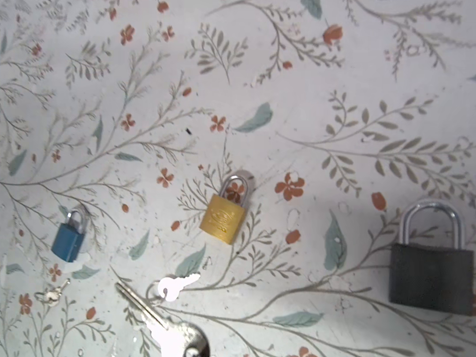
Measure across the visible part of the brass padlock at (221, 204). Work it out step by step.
Physical size ≈ 2.4 cm
Endpoints: (210, 200), (244, 214)
Size in the image = √((244 - 210)² + (214 - 200)²) = 37 px
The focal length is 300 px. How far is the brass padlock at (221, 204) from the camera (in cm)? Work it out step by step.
Distance = focal length · physical size / size in the image = 300 · 2.4 / 37 = 19.5 cm
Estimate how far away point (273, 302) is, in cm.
18.1
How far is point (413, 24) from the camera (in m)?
0.168
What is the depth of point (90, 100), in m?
0.276
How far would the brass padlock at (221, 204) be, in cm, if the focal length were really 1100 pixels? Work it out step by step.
Distance = focal length · physical size / size in the image = 1100 · 2.4 / 37 = 71.4 cm
